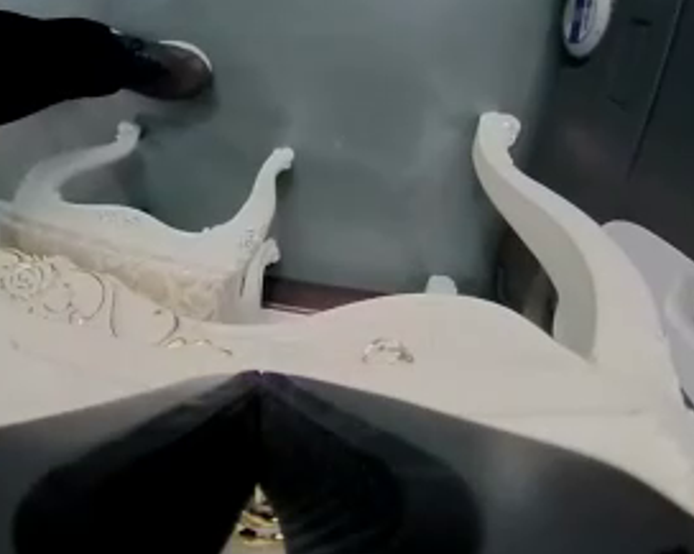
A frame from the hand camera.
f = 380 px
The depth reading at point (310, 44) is 61.5 cm.
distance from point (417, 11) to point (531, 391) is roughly 63.2 cm
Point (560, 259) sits 39.5 cm from the camera.
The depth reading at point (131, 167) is 76.7 cm.
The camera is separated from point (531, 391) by 22.8 cm.
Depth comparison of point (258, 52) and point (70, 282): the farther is point (258, 52).
